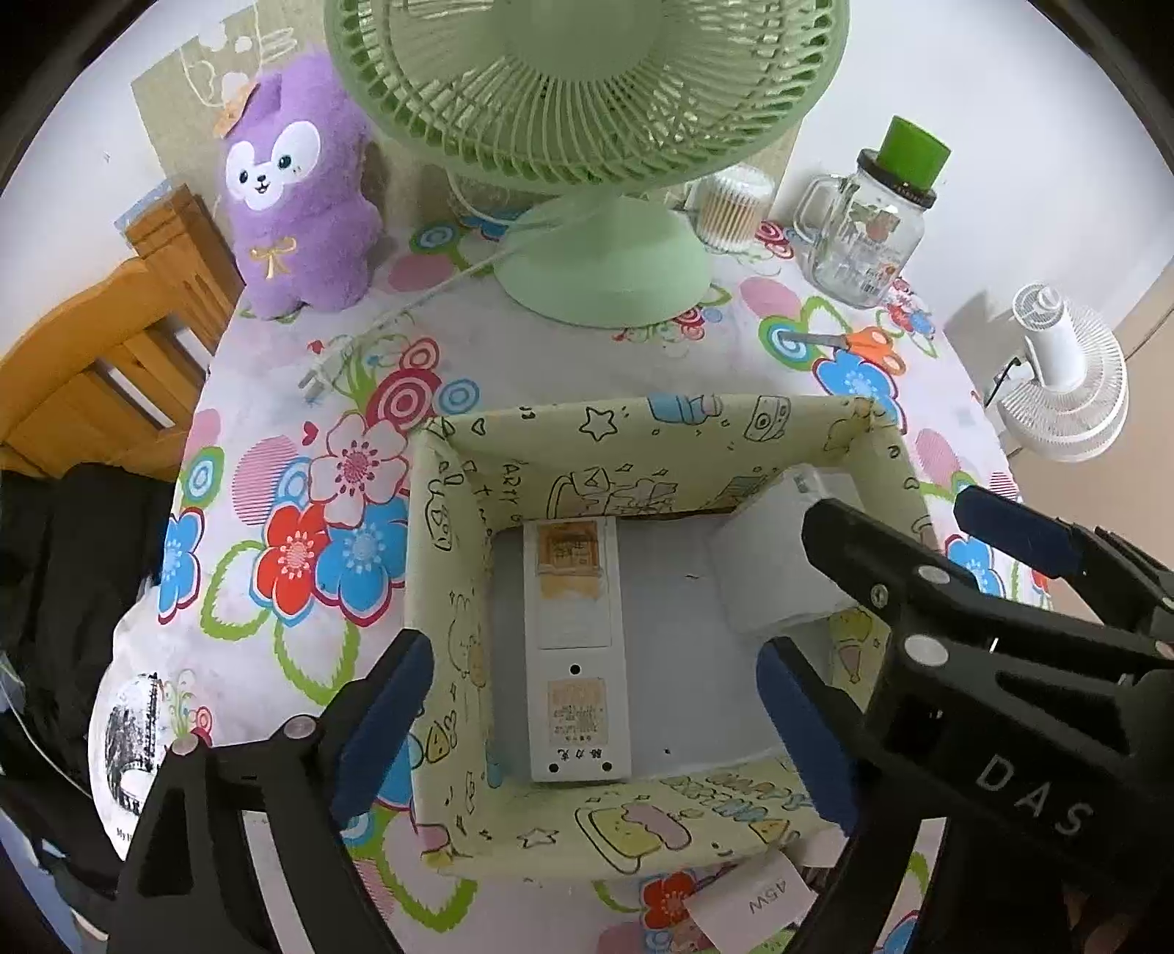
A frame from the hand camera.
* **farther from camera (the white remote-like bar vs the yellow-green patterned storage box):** The white remote-like bar.
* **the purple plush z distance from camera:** 20 cm.
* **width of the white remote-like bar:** 4 cm.
